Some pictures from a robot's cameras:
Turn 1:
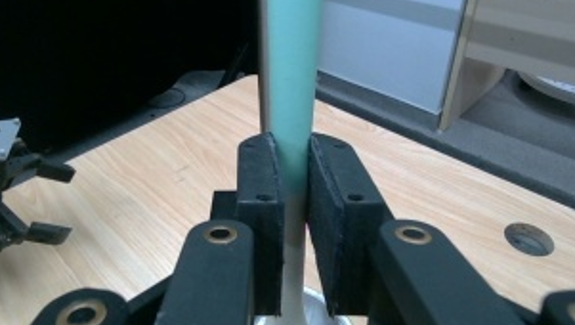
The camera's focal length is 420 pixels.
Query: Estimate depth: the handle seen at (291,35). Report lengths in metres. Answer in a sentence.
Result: In camera coordinates, the handle seen at (291,35) has a depth of 0.08 metres.
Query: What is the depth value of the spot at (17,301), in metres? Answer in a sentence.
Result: The camera depth at the spot at (17,301) is 0.43 metres.
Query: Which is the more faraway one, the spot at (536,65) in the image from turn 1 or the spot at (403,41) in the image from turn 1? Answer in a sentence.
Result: Depth comparison of the spot at (536,65) in the image from turn 1 and the spot at (403,41) in the image from turn 1: the farther is the spot at (403,41) in the image from turn 1.
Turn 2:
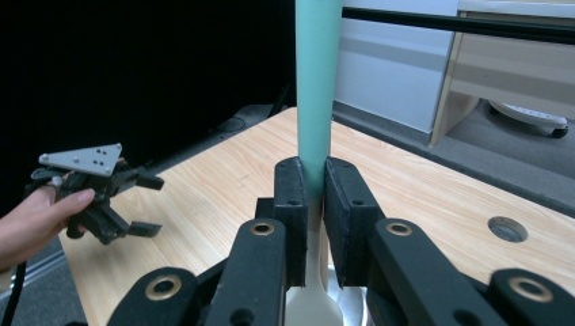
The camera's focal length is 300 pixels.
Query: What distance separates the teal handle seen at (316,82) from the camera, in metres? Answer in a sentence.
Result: The camera depth at the teal handle seen at (316,82) is 0.08 metres.
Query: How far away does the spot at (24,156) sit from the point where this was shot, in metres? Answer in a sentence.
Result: Looking through the camera, the spot at (24,156) is about 1.02 metres away.
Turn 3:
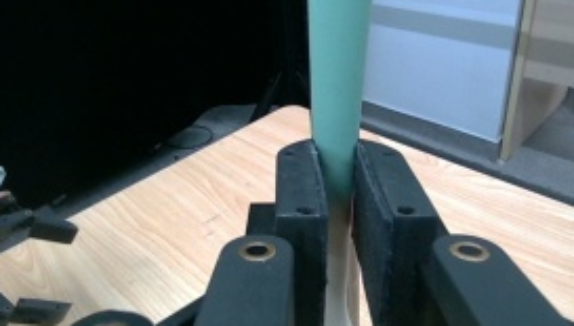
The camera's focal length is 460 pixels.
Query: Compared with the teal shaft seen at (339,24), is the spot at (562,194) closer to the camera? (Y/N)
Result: N.
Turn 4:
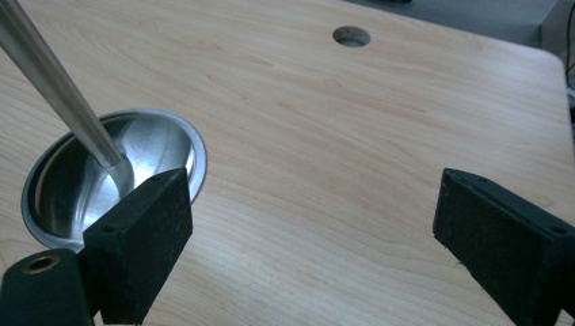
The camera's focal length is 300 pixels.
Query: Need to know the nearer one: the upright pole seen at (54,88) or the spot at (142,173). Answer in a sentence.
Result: Looking at the upright pole seen at (54,88) and the spot at (142,173), the camera sits closer to the upright pole seen at (54,88).
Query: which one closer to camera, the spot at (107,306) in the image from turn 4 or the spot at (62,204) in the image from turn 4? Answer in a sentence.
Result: The nearer to the camera, of the spot at (107,306) in the image from turn 4 and the spot at (62,204) in the image from turn 4, is the spot at (107,306) in the image from turn 4.
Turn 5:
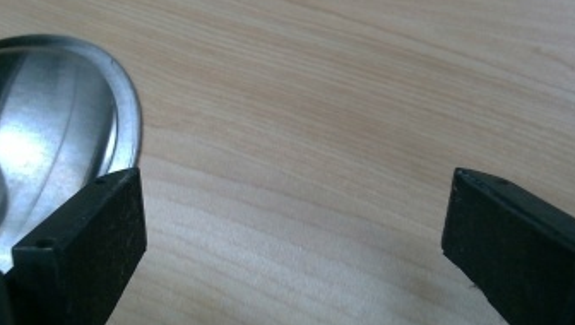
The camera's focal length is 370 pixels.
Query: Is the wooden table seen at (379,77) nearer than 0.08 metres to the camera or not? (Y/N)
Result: N.
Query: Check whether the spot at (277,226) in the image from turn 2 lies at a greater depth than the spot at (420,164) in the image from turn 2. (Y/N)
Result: N.
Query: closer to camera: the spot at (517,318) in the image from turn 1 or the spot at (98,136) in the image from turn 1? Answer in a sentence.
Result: Depth-wise, of the spot at (517,318) in the image from turn 1 and the spot at (98,136) in the image from turn 1, the nearer is the spot at (517,318) in the image from turn 1.
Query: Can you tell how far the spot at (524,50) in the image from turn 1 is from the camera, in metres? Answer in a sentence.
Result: The distance from the camera to the spot at (524,50) in the image from turn 1 comes out to 1.44 metres.
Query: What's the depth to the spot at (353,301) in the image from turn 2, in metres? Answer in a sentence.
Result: The z-distance from the camera to the spot at (353,301) in the image from turn 2 is 0.37 metres.
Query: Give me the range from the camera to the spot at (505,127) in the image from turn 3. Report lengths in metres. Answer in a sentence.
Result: The camera sees the spot at (505,127) in the image from turn 3 at a depth of 1.58 metres.
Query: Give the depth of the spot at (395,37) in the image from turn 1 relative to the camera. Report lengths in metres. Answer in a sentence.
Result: Looking through the camera, the spot at (395,37) in the image from turn 1 is about 1.68 metres away.
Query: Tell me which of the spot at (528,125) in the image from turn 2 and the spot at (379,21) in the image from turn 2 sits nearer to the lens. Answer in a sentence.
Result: The spot at (528,125) in the image from turn 2 and the spot at (379,21) in the image from turn 2 differ in depth, and the closer of them is the spot at (379,21) in the image from turn 2.
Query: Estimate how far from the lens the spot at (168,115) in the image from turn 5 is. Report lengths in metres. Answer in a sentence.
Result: The spot at (168,115) in the image from turn 5 sits 0.16 metres from the camera.
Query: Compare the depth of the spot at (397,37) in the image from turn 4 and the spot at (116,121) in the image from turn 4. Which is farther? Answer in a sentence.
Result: Seen from the camera, of the spot at (397,37) in the image from turn 4 and the spot at (116,121) in the image from turn 4 the further one is the spot at (397,37) in the image from turn 4.
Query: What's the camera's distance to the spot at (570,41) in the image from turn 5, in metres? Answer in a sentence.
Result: The range from the camera to the spot at (570,41) in the image from turn 5 is 0.16 metres.
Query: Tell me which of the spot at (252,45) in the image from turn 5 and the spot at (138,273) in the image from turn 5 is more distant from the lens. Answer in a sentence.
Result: Of the two, the spot at (252,45) in the image from turn 5 and the spot at (138,273) in the image from turn 5, the farther is the spot at (252,45) in the image from turn 5.
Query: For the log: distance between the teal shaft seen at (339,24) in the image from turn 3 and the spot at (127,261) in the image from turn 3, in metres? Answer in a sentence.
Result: From the teal shaft seen at (339,24) in the image from turn 3 to the spot at (127,261) in the image from turn 3 it is 0.49 metres.
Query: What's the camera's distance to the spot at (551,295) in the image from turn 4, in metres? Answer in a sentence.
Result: The camera sees the spot at (551,295) in the image from turn 4 at a depth of 0.06 metres.
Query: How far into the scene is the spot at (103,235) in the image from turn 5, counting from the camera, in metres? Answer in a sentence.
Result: The spot at (103,235) in the image from turn 5 is at a depth of 0.07 metres.
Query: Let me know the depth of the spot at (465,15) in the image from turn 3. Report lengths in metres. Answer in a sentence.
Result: Along the camera's viewing axis, the spot at (465,15) in the image from turn 3 is 1.50 metres out.
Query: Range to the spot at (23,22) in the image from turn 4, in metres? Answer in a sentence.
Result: The camera depth at the spot at (23,22) in the image from turn 4 is 0.15 metres.
